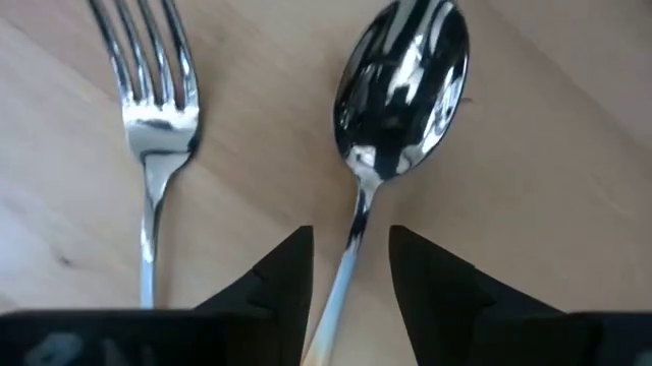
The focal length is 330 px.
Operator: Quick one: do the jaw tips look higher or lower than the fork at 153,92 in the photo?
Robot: lower
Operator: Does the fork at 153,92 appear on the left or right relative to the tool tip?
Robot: left
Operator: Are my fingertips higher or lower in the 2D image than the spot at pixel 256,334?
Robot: higher
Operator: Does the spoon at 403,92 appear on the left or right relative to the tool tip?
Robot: right
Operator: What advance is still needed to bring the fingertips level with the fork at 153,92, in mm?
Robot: 11 millimetres
